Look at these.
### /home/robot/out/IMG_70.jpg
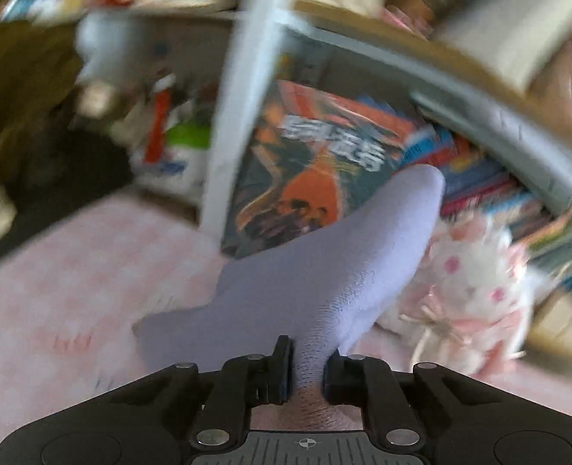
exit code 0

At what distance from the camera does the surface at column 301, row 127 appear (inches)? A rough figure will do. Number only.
14
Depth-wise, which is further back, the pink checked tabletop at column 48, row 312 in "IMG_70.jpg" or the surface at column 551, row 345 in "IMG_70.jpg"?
surface at column 551, row 345 in "IMG_70.jpg"
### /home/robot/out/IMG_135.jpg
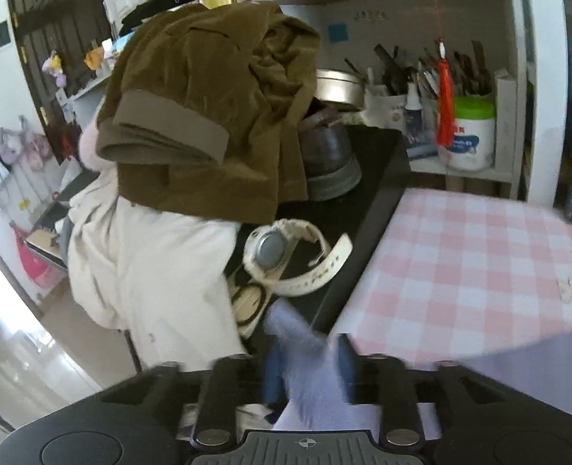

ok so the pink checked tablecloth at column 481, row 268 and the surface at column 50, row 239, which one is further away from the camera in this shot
surface at column 50, row 239
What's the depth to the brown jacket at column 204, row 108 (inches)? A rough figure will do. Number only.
11
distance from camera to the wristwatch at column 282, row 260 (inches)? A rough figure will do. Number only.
12
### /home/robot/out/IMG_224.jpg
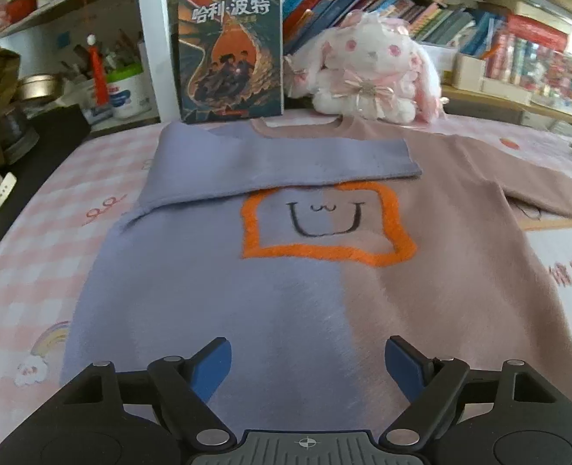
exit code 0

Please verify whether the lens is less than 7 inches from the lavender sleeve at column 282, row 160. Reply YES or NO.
NO
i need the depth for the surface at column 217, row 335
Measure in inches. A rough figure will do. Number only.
7
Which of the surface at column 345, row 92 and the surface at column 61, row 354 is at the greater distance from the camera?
surface at column 345, row 92
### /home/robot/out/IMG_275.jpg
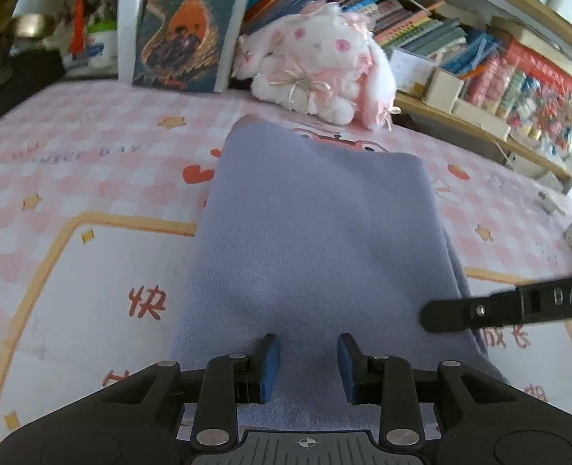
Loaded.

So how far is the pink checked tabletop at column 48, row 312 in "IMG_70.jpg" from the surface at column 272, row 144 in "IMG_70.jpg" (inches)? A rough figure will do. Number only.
12
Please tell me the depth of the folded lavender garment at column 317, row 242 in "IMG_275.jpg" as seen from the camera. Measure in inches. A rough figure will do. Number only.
7
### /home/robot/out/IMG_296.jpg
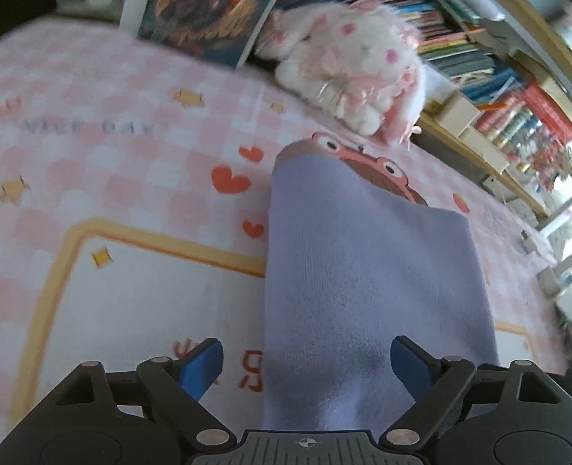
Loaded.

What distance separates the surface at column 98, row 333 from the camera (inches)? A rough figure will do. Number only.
6
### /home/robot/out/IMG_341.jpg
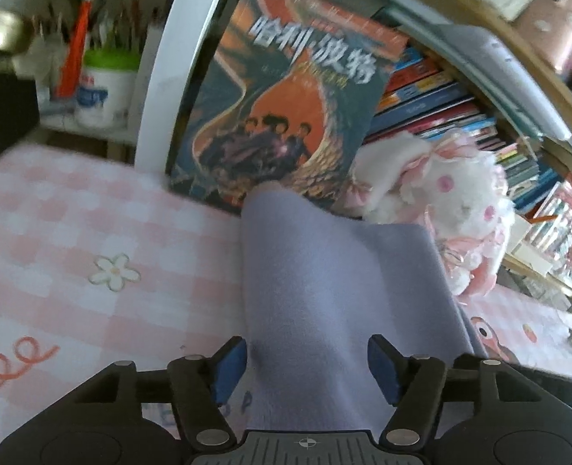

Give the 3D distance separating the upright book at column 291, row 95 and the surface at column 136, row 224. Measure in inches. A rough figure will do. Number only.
7
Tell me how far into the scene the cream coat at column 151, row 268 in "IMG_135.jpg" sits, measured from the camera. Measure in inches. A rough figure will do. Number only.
12
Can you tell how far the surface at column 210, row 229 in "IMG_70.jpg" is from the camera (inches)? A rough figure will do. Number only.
18
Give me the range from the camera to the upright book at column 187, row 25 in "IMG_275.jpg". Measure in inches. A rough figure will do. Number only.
16
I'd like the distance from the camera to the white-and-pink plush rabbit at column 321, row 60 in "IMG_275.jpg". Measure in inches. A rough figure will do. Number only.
15
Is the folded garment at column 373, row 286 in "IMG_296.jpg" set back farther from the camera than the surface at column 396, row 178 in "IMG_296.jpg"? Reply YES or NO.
NO
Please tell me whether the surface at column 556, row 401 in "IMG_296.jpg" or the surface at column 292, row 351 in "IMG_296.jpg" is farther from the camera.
surface at column 292, row 351 in "IMG_296.jpg"
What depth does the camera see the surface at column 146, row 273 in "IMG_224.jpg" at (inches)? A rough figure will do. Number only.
9
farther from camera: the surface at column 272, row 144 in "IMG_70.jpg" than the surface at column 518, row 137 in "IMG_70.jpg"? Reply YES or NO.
YES
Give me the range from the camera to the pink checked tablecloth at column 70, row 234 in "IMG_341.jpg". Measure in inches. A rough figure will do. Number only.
9
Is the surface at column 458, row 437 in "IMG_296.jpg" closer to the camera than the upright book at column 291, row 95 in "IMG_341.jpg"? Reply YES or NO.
YES
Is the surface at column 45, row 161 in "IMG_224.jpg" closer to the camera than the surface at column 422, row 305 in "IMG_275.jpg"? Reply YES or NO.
NO
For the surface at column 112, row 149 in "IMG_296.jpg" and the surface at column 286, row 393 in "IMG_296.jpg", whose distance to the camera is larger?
surface at column 112, row 149 in "IMG_296.jpg"
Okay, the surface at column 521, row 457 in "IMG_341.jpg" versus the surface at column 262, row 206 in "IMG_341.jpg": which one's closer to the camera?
surface at column 521, row 457 in "IMG_341.jpg"
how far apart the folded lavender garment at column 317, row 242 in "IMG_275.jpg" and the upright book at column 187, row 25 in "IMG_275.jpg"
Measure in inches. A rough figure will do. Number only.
17
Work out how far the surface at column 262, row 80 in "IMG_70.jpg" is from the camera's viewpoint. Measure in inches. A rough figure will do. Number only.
14
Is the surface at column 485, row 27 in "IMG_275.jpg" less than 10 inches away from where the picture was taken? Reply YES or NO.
NO
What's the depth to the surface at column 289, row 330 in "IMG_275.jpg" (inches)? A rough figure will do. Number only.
6
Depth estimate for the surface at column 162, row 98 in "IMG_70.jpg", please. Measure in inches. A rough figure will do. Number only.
17
